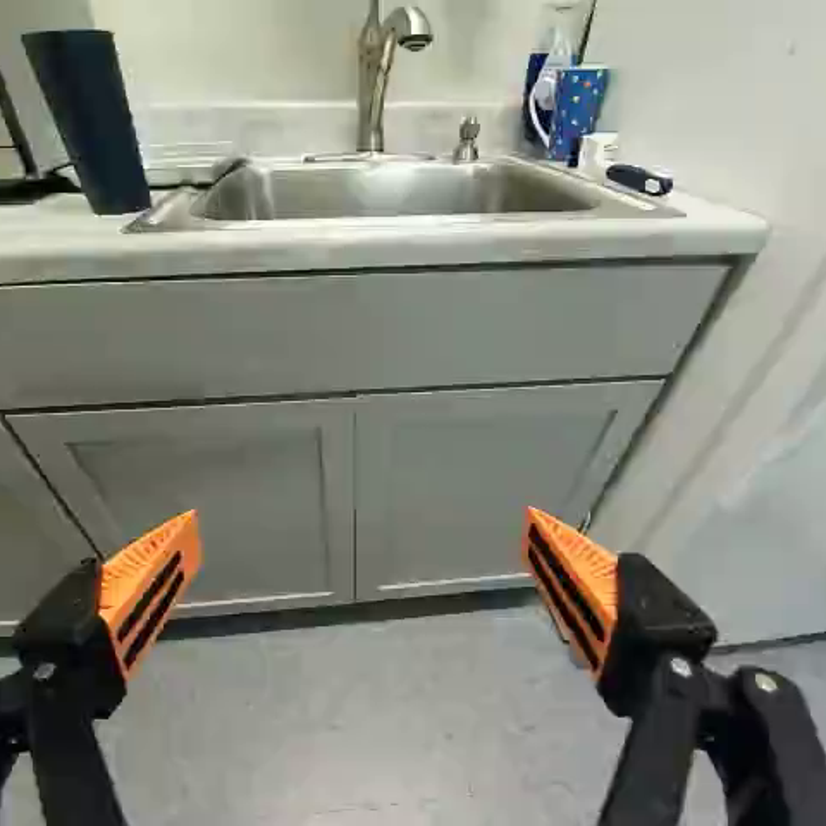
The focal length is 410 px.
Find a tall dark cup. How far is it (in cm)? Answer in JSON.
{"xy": [76, 67], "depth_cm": 40.6}
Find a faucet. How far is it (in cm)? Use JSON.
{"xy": [405, 26], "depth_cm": 55.9}
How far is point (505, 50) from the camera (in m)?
0.81
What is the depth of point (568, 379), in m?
0.58
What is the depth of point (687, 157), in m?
0.57
